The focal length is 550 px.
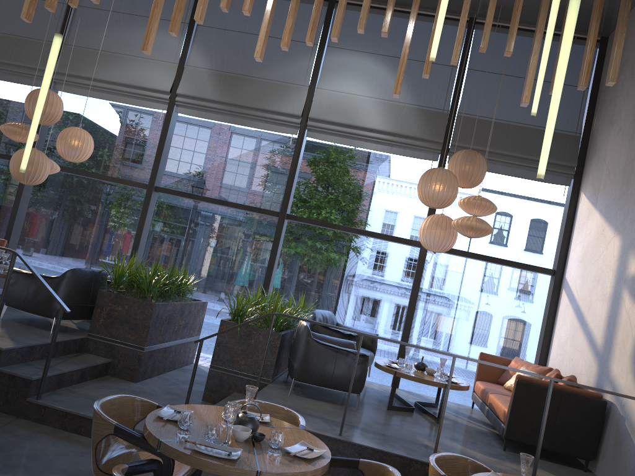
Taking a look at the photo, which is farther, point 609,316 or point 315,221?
point 315,221

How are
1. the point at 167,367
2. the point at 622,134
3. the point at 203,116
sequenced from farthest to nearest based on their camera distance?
the point at 203,116
the point at 167,367
the point at 622,134

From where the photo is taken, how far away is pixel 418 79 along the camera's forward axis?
7.92 metres

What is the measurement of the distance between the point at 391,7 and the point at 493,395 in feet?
13.8

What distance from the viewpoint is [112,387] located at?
224 inches

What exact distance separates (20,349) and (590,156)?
279 inches

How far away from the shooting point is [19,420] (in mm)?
4711

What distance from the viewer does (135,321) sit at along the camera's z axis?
616cm

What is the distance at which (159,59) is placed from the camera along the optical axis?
8465 mm

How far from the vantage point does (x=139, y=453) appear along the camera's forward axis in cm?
347

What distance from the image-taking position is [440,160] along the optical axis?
7.74 metres

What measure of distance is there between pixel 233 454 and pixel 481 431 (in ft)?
12.8

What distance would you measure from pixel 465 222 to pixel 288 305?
7.78ft

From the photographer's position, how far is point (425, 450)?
4.62 metres

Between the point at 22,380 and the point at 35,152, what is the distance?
3.34 meters

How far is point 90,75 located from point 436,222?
19.0 ft

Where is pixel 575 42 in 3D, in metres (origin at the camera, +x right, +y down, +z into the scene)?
(3.61, -2.74, 7.70)

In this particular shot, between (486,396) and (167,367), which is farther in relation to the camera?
(167,367)

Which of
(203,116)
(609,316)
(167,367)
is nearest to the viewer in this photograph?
(609,316)

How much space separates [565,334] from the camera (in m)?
6.80

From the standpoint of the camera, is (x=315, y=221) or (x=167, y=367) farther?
(x=315, y=221)

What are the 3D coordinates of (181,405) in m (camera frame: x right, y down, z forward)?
(-0.88, 1.08, 3.54)

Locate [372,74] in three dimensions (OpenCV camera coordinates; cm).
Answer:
(80, -239, 802)
